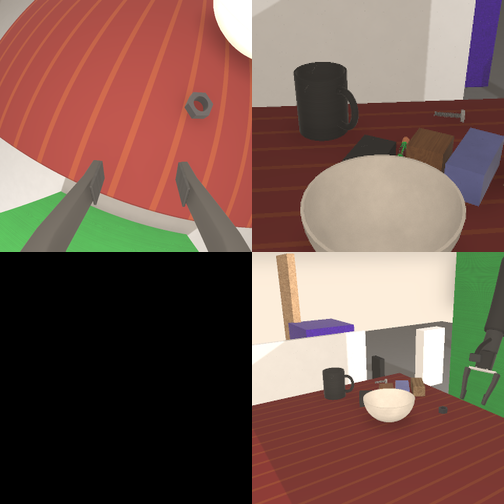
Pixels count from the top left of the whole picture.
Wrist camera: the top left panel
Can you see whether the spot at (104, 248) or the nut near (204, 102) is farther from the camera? The spot at (104, 248)
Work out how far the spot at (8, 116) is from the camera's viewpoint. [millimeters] 173 millimeters
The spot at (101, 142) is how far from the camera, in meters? 0.158 meters
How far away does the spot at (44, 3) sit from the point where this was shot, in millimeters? 227 millimeters
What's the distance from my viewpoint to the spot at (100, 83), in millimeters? 172 millimeters
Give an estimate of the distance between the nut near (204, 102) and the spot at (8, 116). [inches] 9.9 inches
